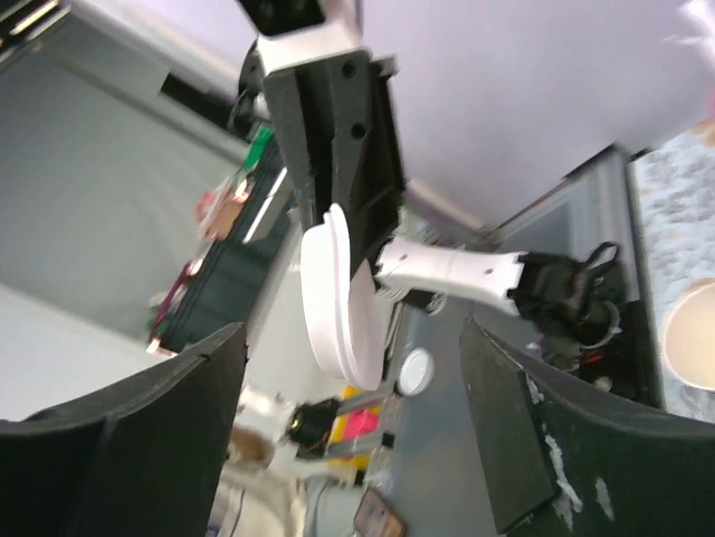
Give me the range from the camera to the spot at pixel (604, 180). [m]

0.681 m

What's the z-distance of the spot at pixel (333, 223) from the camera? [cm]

21.1 cm

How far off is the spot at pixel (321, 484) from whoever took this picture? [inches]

42.1 in

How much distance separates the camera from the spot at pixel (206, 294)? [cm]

226.3 cm

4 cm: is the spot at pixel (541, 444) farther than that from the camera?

Yes

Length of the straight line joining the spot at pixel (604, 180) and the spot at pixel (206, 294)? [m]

1.984 m

